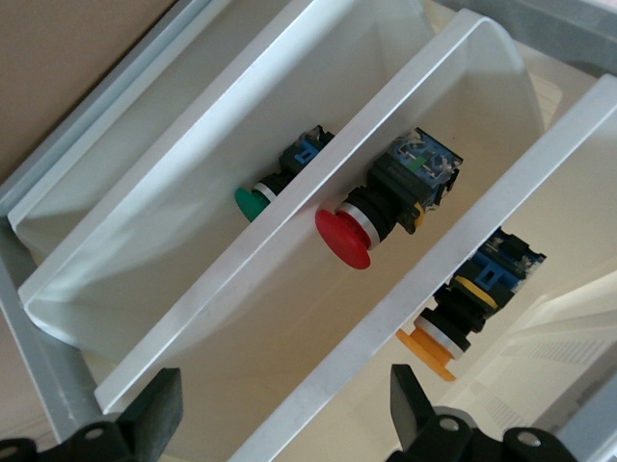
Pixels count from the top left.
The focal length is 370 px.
camera-to-orange-yellow-capped button at pixel (424, 346) distance: 185 millimetres
the spot at (549, 51)-the uppermost drawer at pixel (462, 250) closer to camera: the uppermost drawer at pixel (462, 250)
the red button at pixel (343, 237) z distance from camera: 192 millimetres
range to the spot at (386, 442): 371 millimetres
